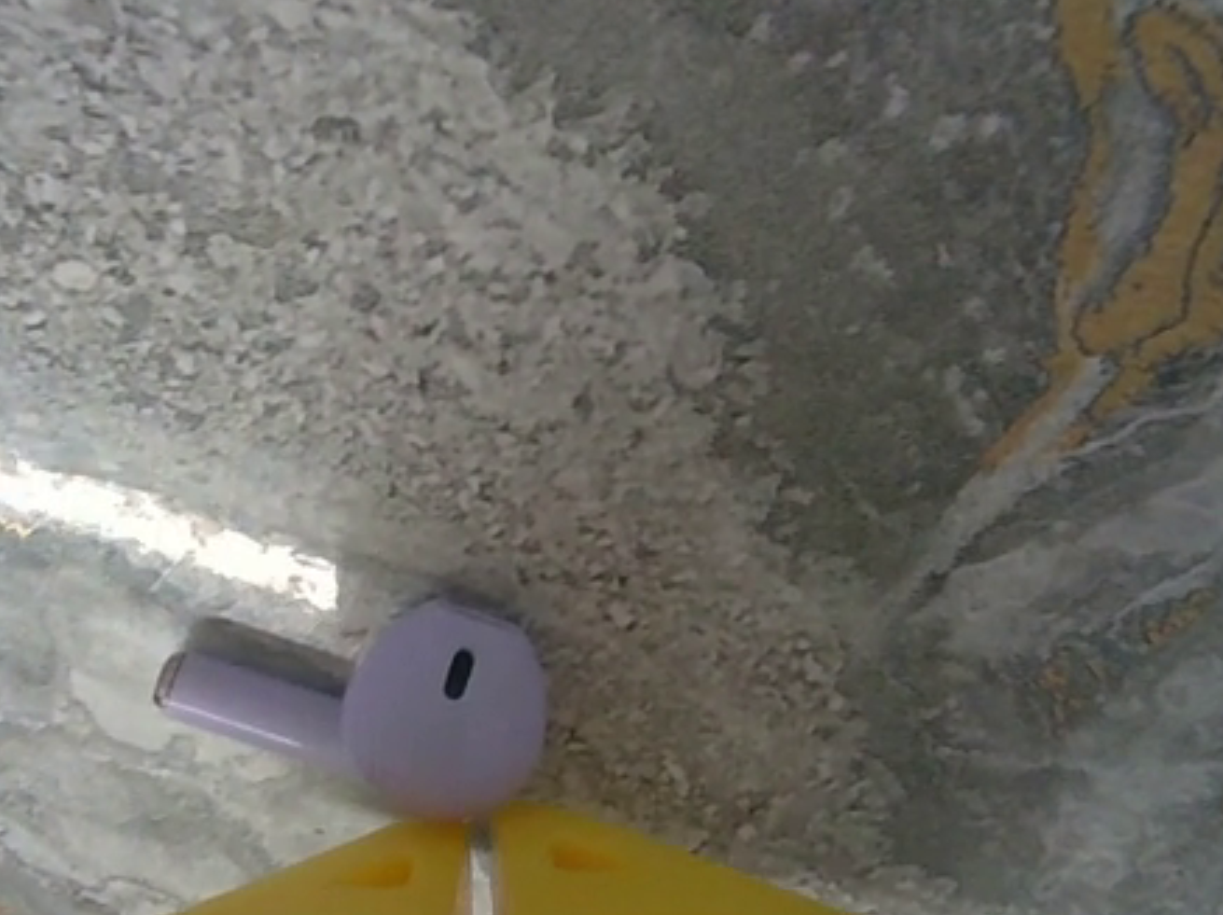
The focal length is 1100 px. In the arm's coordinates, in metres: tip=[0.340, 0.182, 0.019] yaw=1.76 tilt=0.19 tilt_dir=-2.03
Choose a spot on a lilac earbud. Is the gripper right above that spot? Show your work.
Lilac earbud: at (437, 720)
Spot straight below the gripper: (488, 824)
Gap right in the image: about -0.003 m
Gap up in the image: about 0.017 m
Image right, in the arm's axes = (cos(yaw), sin(yaw)) = (cos(1.76), sin(1.76)) = (-0.188, 0.982)
Image up, in the arm's axes = (-sin(yaw), cos(yaw)) = (-0.982, -0.188)
Move = gap right * image right + gap up * image up = -0.003 * (-0.188, 0.982) + 0.017 * (-0.982, -0.188) = (-0.016, -0.006) m
Target = tip + move = (0.340, 0.182) + (-0.016, -0.006) = (0.324, 0.176) m
Distance to move = sqrt((-0.016)^2 + (-0.006)^2) = 0.017 m
Lined up (within 0.02 m)? 0.017 < 0.02, so yes
